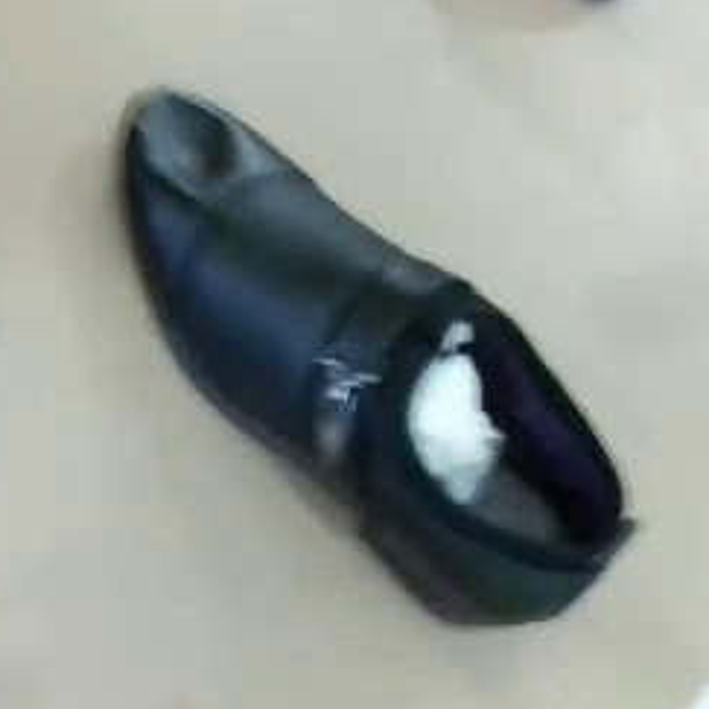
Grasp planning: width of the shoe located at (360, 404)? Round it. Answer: around 0.10m
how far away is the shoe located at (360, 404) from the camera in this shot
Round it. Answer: around 0.38m
